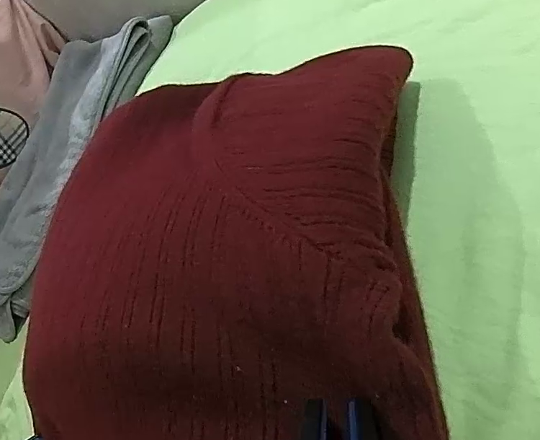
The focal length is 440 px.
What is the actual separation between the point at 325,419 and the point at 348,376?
13 mm

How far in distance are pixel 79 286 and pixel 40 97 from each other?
702 mm

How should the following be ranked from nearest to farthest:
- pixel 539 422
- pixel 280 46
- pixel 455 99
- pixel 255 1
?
pixel 539 422 → pixel 455 99 → pixel 280 46 → pixel 255 1

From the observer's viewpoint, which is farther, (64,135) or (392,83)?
(64,135)

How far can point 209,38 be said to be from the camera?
490mm

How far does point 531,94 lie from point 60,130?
0.658m

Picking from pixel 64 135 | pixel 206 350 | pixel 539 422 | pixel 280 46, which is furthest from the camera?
pixel 64 135

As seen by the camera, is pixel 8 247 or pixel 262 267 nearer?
pixel 262 267

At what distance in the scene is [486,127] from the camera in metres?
0.180

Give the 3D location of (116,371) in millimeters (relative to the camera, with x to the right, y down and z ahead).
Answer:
(-56, 51, 144)

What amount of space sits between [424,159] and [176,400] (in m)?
0.146

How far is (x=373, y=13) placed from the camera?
302 mm

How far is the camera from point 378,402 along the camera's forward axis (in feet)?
0.326

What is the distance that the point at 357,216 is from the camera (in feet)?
0.442

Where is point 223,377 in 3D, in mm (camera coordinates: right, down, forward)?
(-15, 47, 129)

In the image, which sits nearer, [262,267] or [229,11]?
[262,267]

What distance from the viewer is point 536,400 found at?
10.3cm

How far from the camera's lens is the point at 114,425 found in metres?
0.144

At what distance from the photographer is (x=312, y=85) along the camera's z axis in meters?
0.201

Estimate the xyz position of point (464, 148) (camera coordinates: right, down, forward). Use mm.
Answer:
(84, -34, 182)

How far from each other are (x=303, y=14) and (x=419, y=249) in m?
0.286

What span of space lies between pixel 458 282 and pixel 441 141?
0.250 ft

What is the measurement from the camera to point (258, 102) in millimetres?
205
